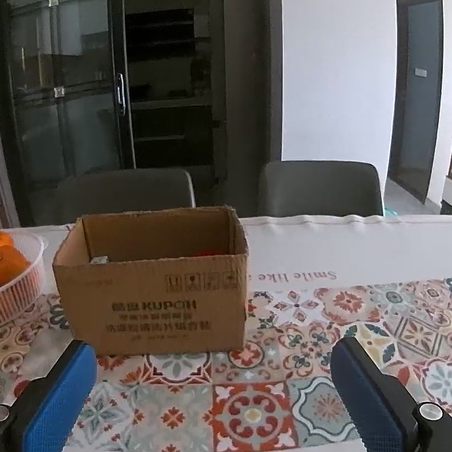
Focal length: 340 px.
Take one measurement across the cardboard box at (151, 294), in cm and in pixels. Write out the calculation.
True size ≈ 20.3 cm
Edge pixels: (147, 212), (155, 353)
Apparent size = √((155 - 147)² + (353 - 212)²) = 141 px
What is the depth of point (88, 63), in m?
1.406
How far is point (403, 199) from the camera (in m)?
2.898
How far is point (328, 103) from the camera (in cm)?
142.1
